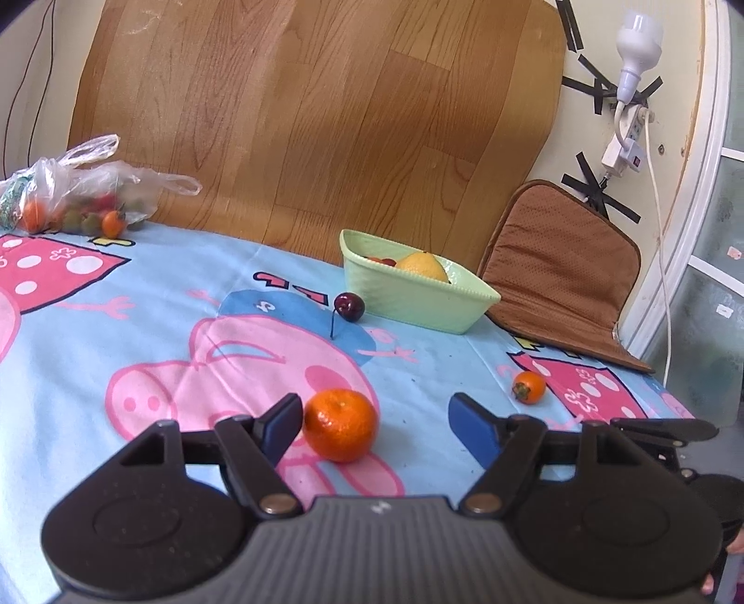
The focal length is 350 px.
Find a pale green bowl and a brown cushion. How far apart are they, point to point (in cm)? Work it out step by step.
Pale green bowl: pixel (396, 294), depth ≈ 31.9 cm
Brown cushion: pixel (564, 269), depth ≈ 54.2 cm
Offset in the image plane ≈ 31.3 cm
Depth offset = 54.2 - 31.9 = 22.3 cm
Distance = sqrt(offset in the image plane^2 + depth offset^2) = sqrt(31.3^2 + 22.3^2) = 38.4 cm
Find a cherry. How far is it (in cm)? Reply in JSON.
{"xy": [349, 307], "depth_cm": 29.8}
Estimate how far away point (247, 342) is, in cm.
22.4
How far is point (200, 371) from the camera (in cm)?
18.0
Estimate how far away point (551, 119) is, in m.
0.412
